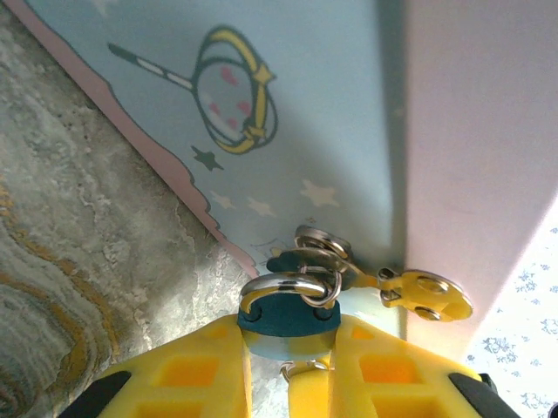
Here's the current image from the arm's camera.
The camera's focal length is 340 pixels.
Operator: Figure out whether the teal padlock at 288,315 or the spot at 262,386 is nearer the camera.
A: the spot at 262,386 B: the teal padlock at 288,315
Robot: B
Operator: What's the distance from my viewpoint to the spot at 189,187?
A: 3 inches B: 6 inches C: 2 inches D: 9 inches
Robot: A
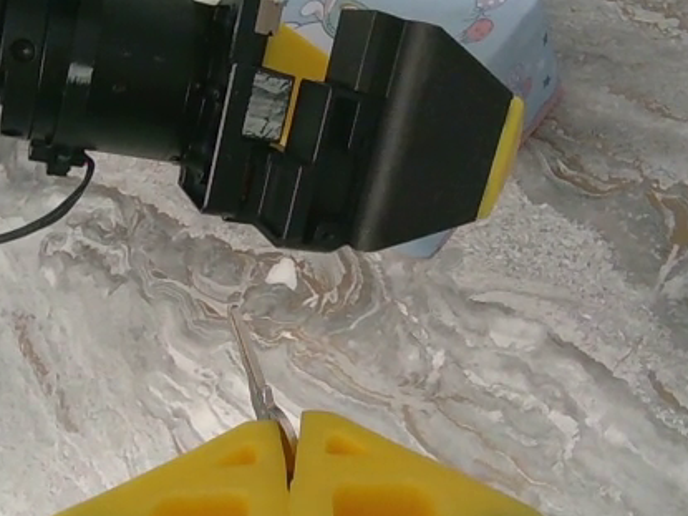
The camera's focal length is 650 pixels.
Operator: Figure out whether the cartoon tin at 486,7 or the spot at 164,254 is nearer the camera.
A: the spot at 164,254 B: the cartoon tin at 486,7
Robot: B
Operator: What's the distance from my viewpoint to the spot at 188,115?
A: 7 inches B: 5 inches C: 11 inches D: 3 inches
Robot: A
